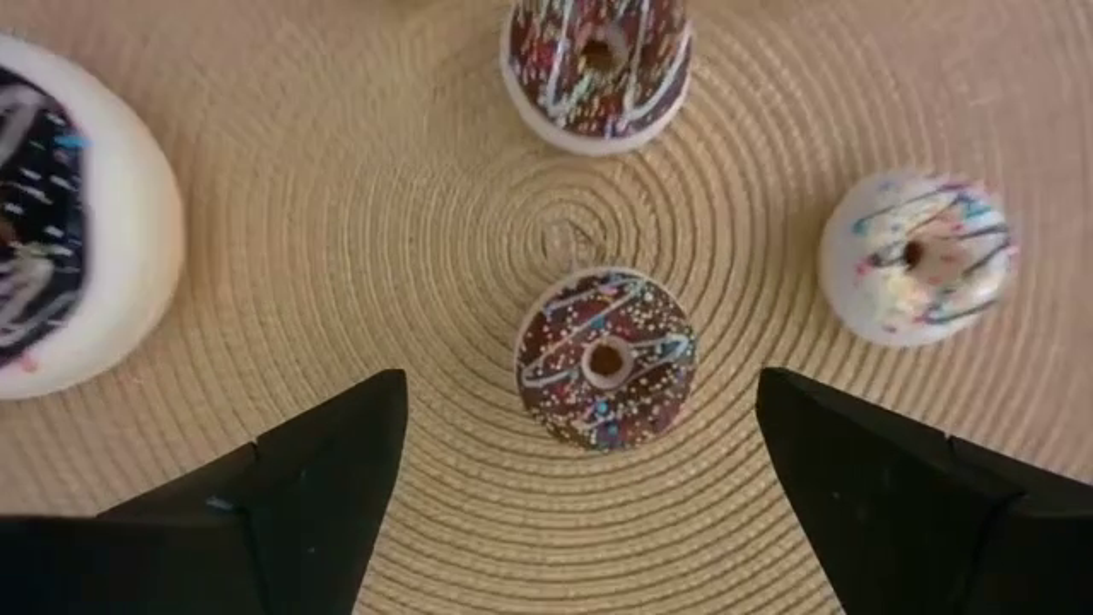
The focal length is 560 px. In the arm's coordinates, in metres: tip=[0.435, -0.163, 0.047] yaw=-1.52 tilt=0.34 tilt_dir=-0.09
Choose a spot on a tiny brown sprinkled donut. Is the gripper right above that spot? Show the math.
Tiny brown sprinkled donut: pixel (605, 356)
Going straight down, the gripper lands at: (580, 377)
Gap right in the image ≈ 0.007 m
Gap up in the image ≈ 0.005 m
Image right, in the arm's axes = (cos(yaw), sin(yaw)) = (cos(-1.52), sin(-1.52)) = (0.051, -0.999)
Image up, in the arm's axes = (-sin(yaw), cos(yaw)) = (0.999, 0.051)
Move = gap right * image right + gap up * image up = 0.007 * (0.051, -0.999) + 0.005 * (0.999, 0.051) = (0.005, -0.007) m
Goal = tip + move = (0.435, -0.163) + (0.005, -0.007) = (0.440, -0.170) m
Distance to move = sqrt(0.005^2 + (-0.007)^2) = 0.009 m
Lined up (within 0.02 m)? 0.009 < 0.02, so yes
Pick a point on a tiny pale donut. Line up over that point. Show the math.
Tiny pale donut: pixel (912, 253)
Going straight down, the gripper lands at: (580, 377)
Gap right in the image ≈ 0.093 m
Gap up in the image ≈ 0.032 m
Image right, in the arm's axes = (cos(yaw), sin(yaw)) = (cos(-1.52), sin(-1.52)) = (0.051, -0.999)
Image up, in the arm's axes = (-sin(yaw), cos(yaw)) = (0.999, 0.051)
Move = gap right * image right + gap up * image up = 0.093 * (0.051, -0.999) + 0.032 * (0.999, 0.051) = (0.037, -0.091) m
Goal = tip + move = (0.435, -0.163) + (0.037, -0.091) = (0.472, -0.254) m
Distance to move = sqrt(0.037^2 + (-0.091)^2) = 0.098 m
Already lined up (within 0.02 m)? 0.098 >= 0.02, so no
